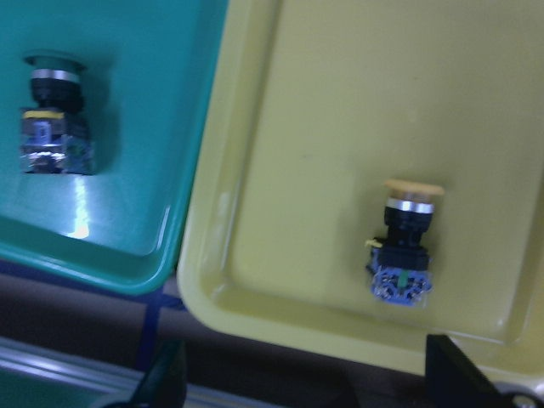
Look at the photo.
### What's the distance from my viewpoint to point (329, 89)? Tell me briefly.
It's about 11in away.

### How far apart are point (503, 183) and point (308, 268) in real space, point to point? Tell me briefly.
My estimate is 6in.

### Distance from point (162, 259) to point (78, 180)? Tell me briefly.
Around 3in, point to point.

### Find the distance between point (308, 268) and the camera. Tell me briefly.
I'd say 11in.

